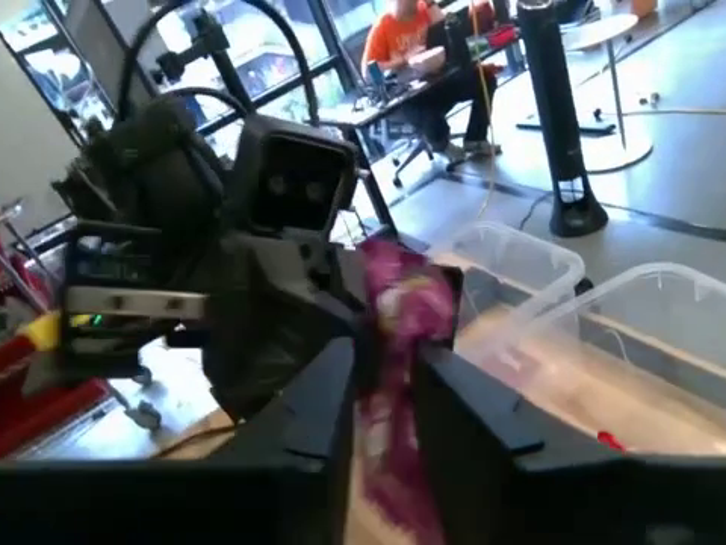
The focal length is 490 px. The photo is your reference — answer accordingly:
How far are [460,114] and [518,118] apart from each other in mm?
543

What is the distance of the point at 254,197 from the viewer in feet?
0.715

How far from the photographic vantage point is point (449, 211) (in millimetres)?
2916

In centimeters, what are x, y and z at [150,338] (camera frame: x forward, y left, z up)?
(18.8, 8.3, -2.6)

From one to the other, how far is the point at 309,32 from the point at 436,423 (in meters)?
3.896

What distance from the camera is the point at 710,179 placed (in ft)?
7.557

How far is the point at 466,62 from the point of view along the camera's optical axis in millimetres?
2476

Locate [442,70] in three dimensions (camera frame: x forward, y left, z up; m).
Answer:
(2.473, -0.395, 1.010)

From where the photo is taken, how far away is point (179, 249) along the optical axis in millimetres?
247

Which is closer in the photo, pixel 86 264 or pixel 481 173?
pixel 86 264

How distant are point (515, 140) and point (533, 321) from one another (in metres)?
3.201

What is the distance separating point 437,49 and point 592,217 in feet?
3.665

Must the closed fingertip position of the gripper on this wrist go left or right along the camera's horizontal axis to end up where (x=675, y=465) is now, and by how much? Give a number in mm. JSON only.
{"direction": "right", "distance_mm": 17}

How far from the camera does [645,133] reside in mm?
2874

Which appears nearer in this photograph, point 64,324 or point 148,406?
point 64,324

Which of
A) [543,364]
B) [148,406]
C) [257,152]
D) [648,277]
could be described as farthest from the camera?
[148,406]

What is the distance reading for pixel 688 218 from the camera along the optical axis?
2.135 m

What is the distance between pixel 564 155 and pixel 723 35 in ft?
8.162

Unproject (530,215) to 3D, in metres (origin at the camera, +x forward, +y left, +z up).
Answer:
(2.551, -0.852, 0.290)

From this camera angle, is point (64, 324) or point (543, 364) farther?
point (543, 364)

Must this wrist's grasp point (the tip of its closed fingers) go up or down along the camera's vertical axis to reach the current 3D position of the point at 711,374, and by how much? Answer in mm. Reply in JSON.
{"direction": "down", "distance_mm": 78}

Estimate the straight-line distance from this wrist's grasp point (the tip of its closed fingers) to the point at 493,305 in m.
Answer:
0.639

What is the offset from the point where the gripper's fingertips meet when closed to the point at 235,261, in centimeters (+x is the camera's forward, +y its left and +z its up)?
(6.8, 5.2, 2.3)

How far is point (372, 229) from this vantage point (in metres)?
2.960

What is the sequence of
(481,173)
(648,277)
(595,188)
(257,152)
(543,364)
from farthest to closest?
(481,173) > (595,188) > (543,364) > (648,277) > (257,152)

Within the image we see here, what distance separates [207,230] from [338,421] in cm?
20.5

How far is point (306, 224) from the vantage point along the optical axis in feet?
0.767
